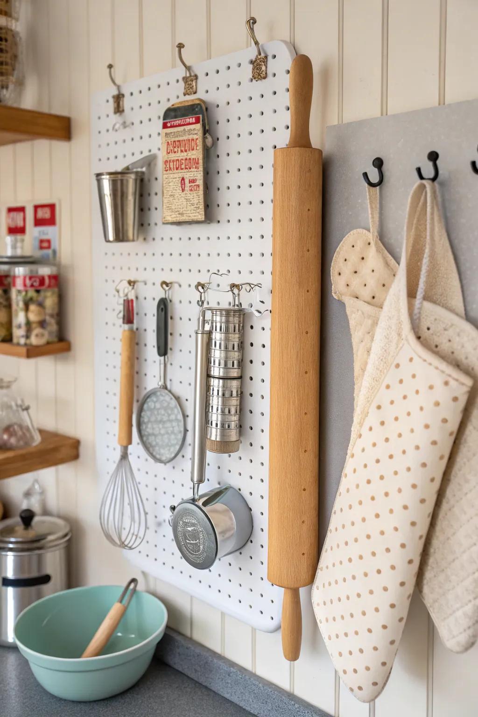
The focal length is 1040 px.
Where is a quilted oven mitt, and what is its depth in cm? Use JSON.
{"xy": [390, 468], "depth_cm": 77.3}
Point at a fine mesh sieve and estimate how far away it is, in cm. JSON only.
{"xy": [160, 404], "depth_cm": 100.9}
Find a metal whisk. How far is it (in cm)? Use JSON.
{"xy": [123, 479], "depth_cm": 105.8}
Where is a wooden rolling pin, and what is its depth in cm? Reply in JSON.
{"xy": [293, 360], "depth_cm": 85.3}
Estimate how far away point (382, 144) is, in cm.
82.1
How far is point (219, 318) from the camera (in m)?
0.900
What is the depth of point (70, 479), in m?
1.155
